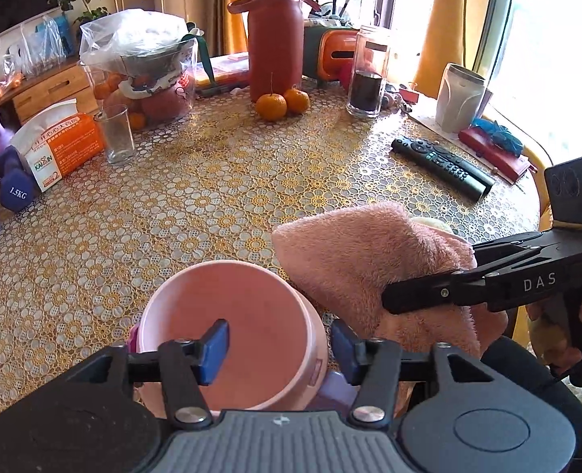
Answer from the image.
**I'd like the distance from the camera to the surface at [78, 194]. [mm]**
348 millimeters

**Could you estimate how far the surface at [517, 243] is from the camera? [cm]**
17 centimeters

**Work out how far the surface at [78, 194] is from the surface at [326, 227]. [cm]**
36 centimeters

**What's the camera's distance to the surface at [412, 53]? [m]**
2.12 meters

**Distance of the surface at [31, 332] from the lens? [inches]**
8 inches

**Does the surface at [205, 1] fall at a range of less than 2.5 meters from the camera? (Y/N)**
Y

